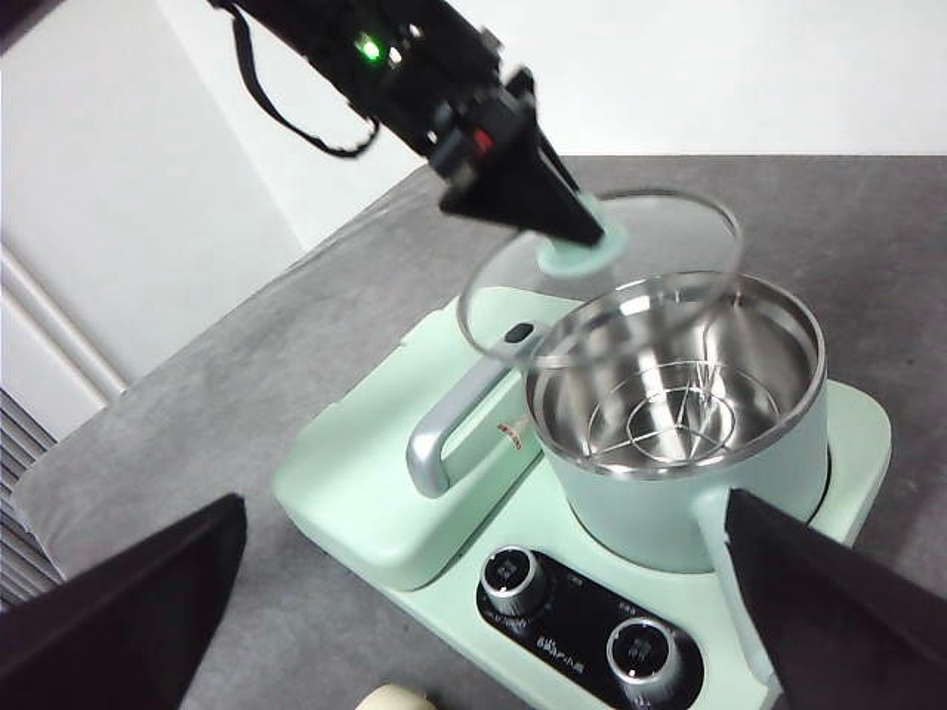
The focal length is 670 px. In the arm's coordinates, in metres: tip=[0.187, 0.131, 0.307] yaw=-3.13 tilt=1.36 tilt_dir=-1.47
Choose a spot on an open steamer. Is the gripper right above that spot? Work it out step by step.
Open steamer: pixel (678, 422)
Where the gripper would land: below the picture
Gap right in the picture ~ 0.046 m
Gap up in the picture ~ 0.199 m
Picture right, in the arm's axes = (cos(yaw), sin(yaw)) = (cos(-3.13), sin(-3.13)) = (-1.000, -0.012)
Picture up, in the arm's axes = (-sin(yaw), cos(yaw)) = (0.012, -1.000)
Move = gap right * picture right + gap up * picture up = 0.046 * (-1.000, -0.012) + 0.199 * (0.012, -1.000) = (-0.044, -0.200) m
Goal = tip + move = (0.187, 0.131) + (-0.044, -0.200) = (0.143, -0.069) m
Distance to move = sqrt((-0.044)**2 + (-0.200)**2) = 0.205 m
Lined up (within 0.02 m)? 0.205 >= 0.02, so no
